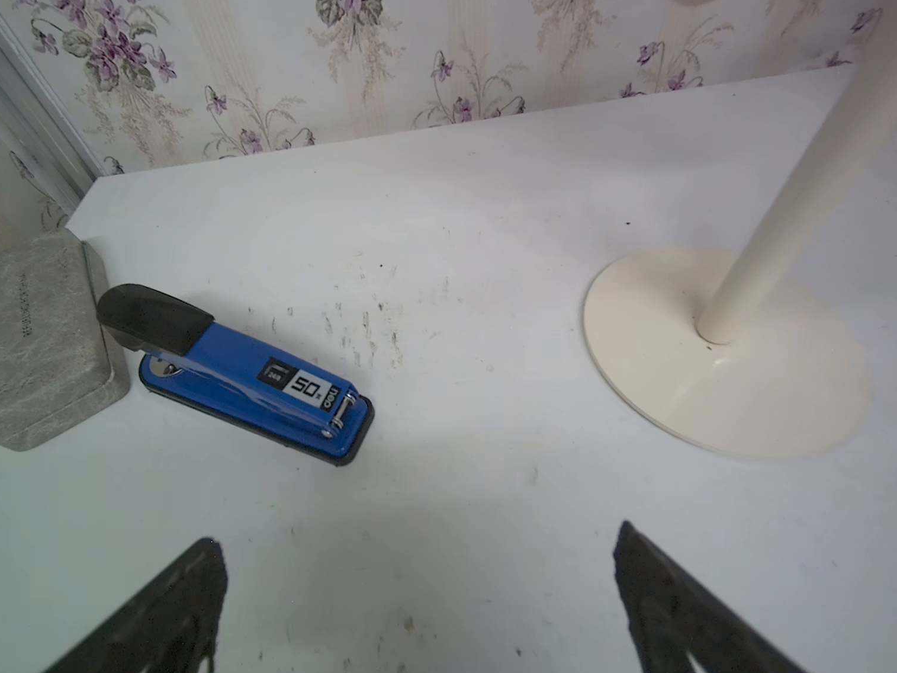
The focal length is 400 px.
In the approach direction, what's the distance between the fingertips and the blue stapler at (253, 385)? 95 millimeters
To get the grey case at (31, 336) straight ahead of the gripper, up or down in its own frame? down
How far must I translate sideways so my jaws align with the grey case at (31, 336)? 233 millimeters left
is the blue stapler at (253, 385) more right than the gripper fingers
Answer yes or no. no
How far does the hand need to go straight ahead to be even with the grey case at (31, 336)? 148 millimeters
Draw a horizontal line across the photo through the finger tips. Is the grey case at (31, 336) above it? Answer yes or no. yes
